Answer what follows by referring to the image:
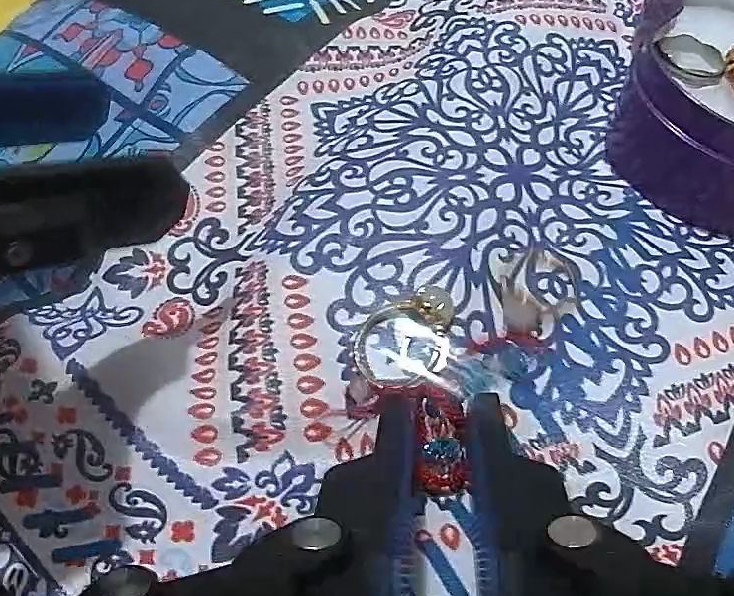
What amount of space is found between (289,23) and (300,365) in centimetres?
13.0

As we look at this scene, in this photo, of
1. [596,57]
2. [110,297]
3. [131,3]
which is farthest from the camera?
[131,3]

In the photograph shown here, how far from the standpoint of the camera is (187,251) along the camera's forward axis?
161 mm

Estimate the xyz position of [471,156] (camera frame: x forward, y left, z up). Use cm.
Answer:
(15.4, -2.7, 3.7)

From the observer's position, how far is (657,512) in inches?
3.97

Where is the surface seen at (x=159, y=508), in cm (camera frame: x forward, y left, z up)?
(11.2, 4.2, -4.2)

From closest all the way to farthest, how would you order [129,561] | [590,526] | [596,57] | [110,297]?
[590,526] → [129,561] → [110,297] → [596,57]

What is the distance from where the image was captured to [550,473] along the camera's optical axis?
93mm

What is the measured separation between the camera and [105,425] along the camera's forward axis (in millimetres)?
122

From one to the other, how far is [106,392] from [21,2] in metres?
0.431

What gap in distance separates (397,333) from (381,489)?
4.7cm

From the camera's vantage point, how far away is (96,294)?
155 millimetres

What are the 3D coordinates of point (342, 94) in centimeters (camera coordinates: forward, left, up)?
(18.9, 0.9, 6.5)

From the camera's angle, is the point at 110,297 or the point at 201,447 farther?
the point at 110,297

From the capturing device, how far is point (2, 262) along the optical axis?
0.087 m

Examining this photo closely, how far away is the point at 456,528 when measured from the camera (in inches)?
4.17

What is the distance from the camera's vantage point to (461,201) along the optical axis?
0.148 meters

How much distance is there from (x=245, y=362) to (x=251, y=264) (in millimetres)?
29

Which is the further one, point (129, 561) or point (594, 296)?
point (594, 296)

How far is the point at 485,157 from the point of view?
0.154 m

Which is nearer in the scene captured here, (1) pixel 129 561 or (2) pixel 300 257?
(1) pixel 129 561

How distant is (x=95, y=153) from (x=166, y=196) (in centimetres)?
8.8

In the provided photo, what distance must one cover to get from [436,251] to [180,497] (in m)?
0.079
